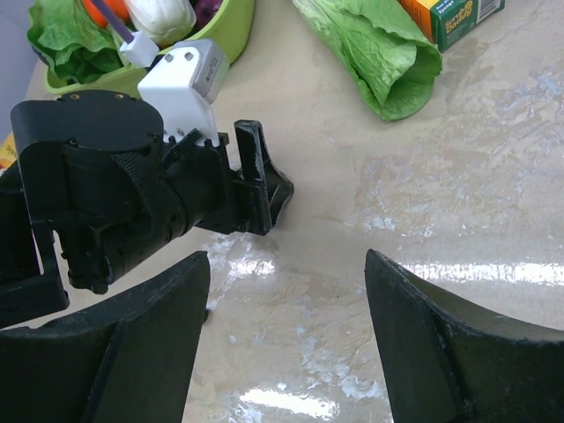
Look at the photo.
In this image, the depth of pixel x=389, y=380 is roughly 11.3 centimeters.
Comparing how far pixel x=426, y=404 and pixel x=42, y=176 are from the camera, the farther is pixel x=42, y=176.
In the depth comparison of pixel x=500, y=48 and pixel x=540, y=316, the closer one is pixel x=540, y=316.
